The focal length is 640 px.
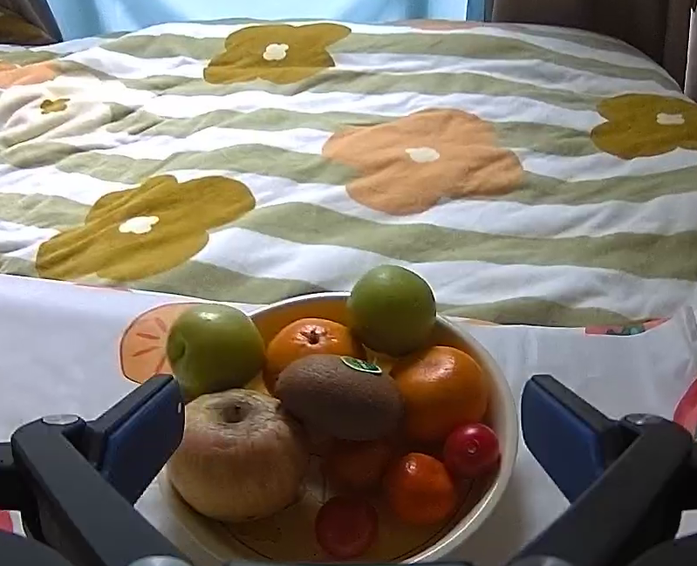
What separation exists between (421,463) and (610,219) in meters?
0.58

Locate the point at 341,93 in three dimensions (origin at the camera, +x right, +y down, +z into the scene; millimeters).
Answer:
(-12, -326, 1090)

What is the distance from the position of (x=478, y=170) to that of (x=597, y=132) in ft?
0.74

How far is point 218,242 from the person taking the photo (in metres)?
0.78

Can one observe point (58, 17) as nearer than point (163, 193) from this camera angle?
No

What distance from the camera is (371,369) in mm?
328

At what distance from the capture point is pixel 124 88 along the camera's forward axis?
1.17 m

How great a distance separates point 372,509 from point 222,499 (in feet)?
0.25

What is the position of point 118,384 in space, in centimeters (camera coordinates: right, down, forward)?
(-15.5, 7.0, 41.7)

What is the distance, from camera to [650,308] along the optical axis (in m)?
0.67

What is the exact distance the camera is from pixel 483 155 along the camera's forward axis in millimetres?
923

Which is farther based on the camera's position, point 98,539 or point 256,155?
point 256,155

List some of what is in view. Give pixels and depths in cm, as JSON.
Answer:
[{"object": "red cherry tomato", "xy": [472, 450], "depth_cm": 32.3}, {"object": "kiwi", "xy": [339, 398], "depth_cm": 31.5}, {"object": "floral striped quilt", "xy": [304, 149], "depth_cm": 95.7}, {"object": "green apple", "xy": [217, 345], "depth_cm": 34.6}, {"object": "yellow-brown apple", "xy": [239, 454], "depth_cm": 29.5}, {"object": "white fruit-print cloth", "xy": [25, 341], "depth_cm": 44.8}]

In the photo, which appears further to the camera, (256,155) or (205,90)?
(205,90)

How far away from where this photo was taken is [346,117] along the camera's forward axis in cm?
102.7

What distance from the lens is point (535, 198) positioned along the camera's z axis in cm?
85.0

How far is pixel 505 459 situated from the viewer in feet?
1.06

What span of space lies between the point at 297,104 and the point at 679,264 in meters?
0.67
